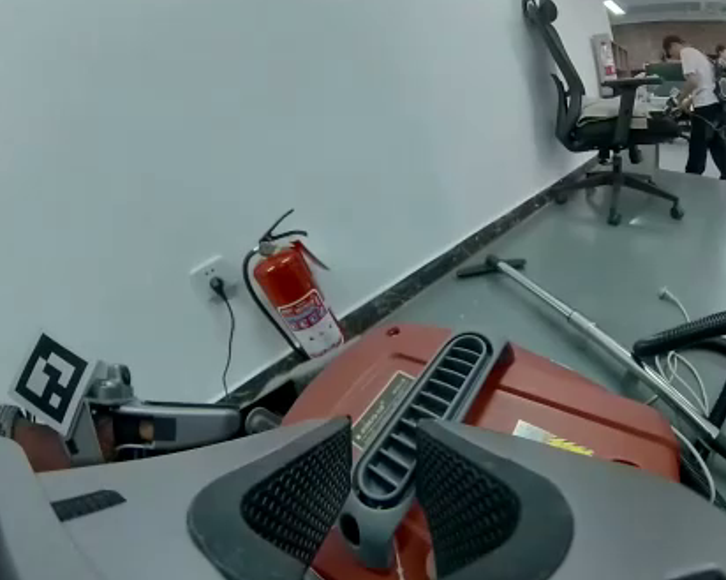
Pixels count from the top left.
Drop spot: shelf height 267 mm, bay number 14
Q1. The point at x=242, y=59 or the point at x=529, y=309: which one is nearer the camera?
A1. point at x=242, y=59

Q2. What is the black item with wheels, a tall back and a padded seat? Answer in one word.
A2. Chair

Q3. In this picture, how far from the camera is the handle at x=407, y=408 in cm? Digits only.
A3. 12.5

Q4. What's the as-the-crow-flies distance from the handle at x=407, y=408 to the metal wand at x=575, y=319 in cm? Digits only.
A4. 66.8

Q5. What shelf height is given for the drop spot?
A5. 267 mm

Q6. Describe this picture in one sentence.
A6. A gripper is at the dark slatted handle of a red machine on a grey floor, with a fire extinguisher against the white wall, a metal tube on the floor, and an office chair and a person in the background.

